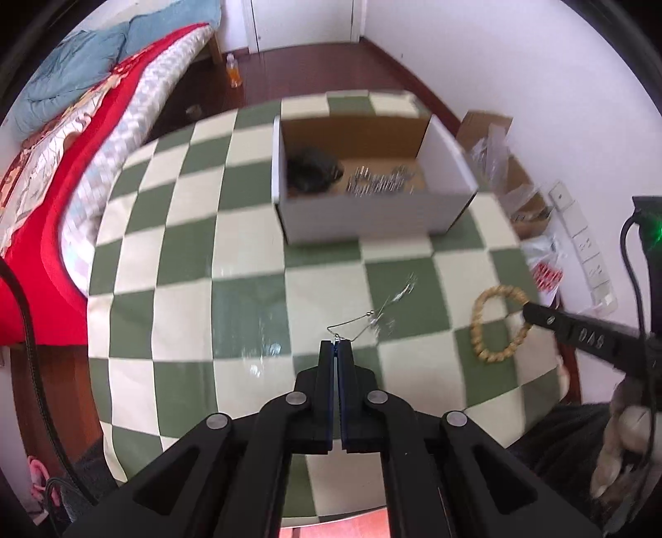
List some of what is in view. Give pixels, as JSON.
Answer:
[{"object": "thin silver necklace", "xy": [372, 319]}]

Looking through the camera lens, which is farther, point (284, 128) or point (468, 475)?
point (284, 128)

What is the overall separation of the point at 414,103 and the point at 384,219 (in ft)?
1.008

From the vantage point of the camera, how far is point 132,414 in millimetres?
178

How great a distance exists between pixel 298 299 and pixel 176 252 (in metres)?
0.151

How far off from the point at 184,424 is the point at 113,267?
0.705 feet

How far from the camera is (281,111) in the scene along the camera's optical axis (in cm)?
33.2

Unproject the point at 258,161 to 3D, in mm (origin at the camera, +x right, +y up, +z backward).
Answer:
(-94, 152, -289)

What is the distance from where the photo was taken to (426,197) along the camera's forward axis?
196 mm

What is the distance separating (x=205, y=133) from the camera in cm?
31.6

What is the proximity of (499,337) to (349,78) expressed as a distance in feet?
5.043

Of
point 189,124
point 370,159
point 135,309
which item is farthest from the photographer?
point 189,124

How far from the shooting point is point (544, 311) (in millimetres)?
158

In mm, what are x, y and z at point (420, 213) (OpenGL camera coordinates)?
(82, 62, -220)

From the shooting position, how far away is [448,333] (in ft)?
0.720

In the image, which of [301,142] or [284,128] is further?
[301,142]

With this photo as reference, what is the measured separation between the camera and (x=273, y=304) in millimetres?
227

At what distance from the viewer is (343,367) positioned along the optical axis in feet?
0.322
